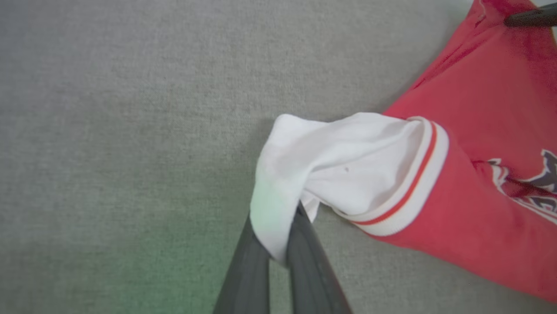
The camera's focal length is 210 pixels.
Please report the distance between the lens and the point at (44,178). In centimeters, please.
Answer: The camera is 10.1 cm from the point at (44,178).
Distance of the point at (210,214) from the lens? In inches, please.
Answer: It's about 4.4 in away.
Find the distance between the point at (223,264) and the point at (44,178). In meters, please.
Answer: About 0.101 m.
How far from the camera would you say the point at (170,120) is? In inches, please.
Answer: Somewhere near 4.8 in.
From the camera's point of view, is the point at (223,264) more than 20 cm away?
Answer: no
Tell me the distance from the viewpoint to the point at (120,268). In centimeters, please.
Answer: Around 9.8 cm.
